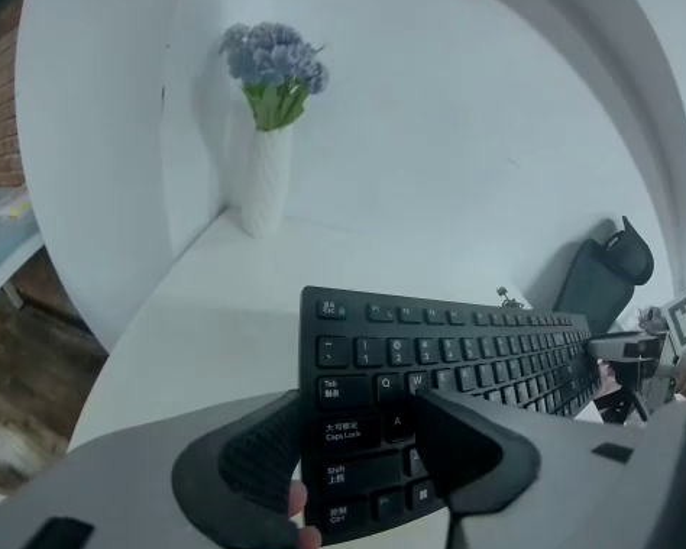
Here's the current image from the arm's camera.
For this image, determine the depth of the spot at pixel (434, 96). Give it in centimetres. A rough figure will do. 31
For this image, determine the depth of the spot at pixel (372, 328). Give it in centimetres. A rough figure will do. 10
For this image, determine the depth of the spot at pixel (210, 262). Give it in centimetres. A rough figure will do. 29
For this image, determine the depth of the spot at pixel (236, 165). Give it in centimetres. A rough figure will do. 35
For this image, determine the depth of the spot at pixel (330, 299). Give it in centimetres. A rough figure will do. 10
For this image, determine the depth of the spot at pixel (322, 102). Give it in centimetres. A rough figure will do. 32
